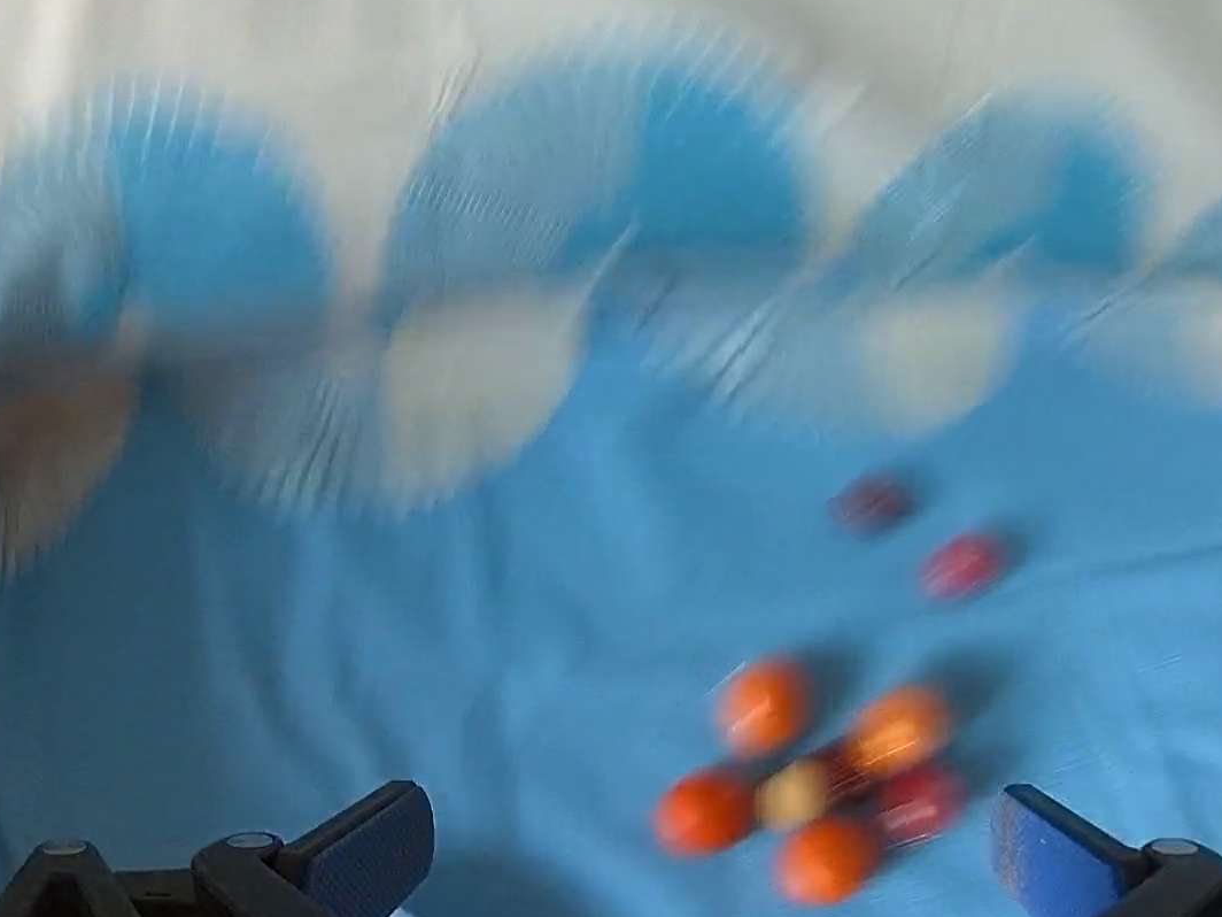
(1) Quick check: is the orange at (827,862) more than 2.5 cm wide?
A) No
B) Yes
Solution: B) Yes
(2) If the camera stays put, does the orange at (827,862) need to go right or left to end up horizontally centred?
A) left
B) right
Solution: A) left
